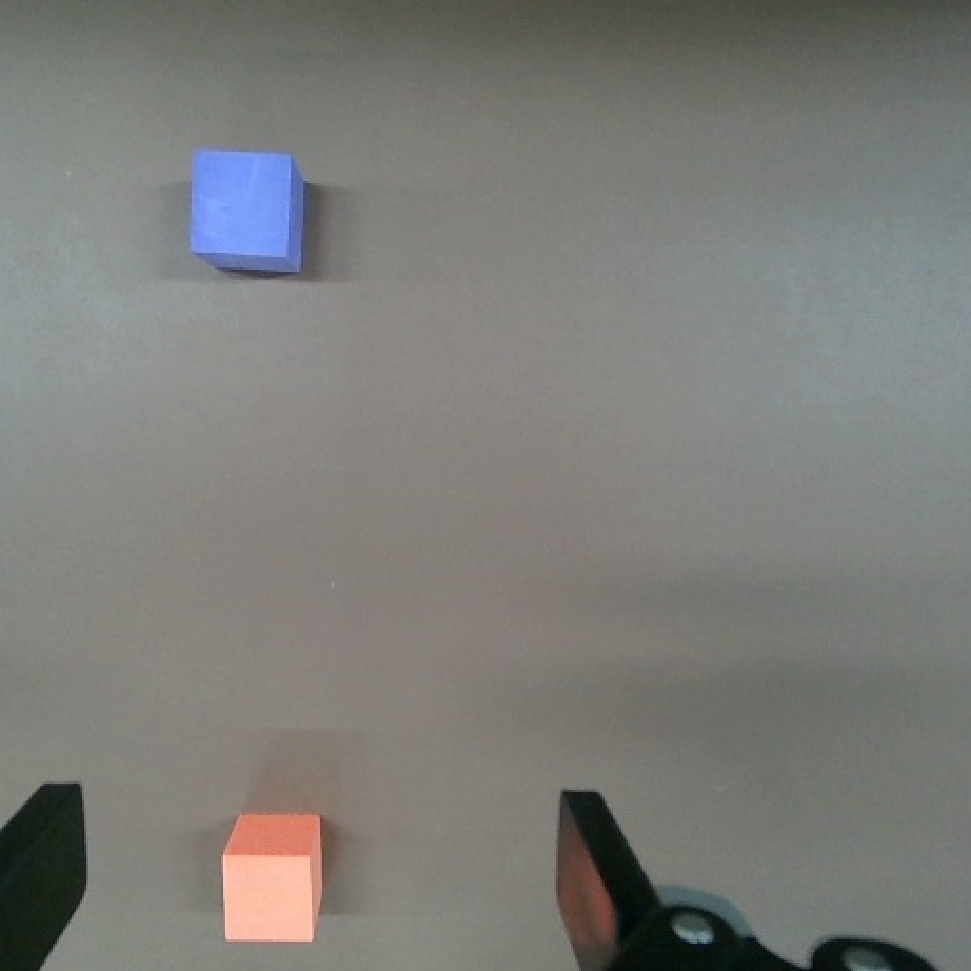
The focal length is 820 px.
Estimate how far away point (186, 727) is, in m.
0.59
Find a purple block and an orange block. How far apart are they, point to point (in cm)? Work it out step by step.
Purple block: pixel (249, 209), depth ~ 48.7 cm
Orange block: pixel (272, 875), depth ~ 54.5 cm
Offset across the image ~ 42.5 cm
Depth offset = 54.5 - 48.7 = 5.8 cm
Straight-line distance = sqrt(offset across the image**2 + depth offset**2) = sqrt(42.5**2 + 5.8**2) = 42.9 cm
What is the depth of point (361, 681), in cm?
58.5
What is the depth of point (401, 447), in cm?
56.1
